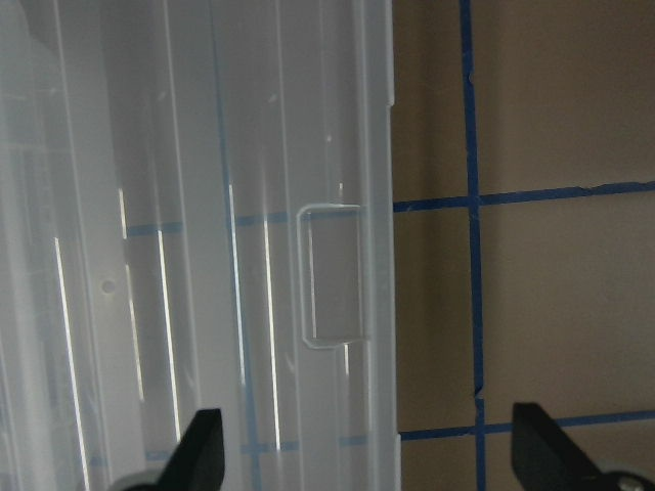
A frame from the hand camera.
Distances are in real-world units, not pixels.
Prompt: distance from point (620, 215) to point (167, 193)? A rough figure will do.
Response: 44 cm

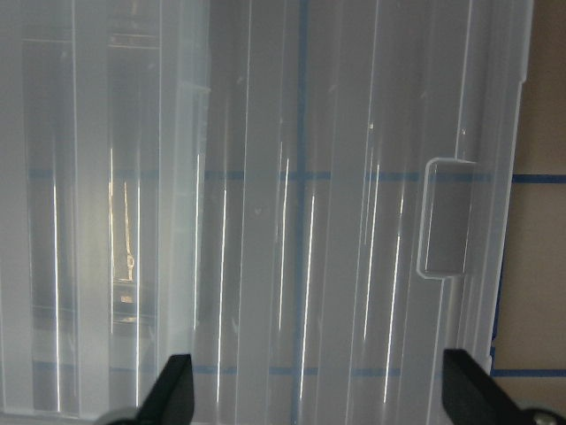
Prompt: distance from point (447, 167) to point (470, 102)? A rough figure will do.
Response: 8 cm

